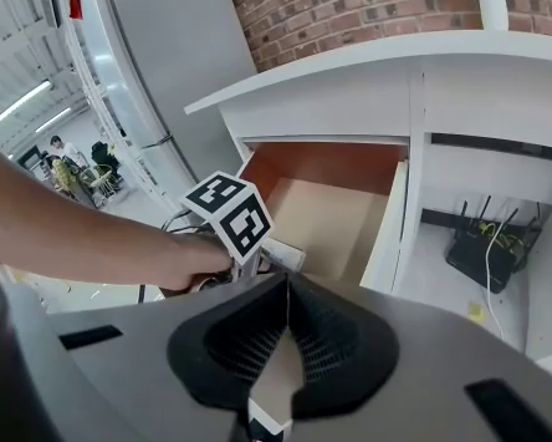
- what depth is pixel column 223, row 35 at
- About 20.8 in.
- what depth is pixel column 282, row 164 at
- About 14.3 in.
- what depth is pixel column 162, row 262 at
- About 7.8 in.
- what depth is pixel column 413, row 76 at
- About 4.0 in.
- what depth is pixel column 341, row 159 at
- About 9.8 in.
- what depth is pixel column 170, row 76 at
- About 18.6 in.
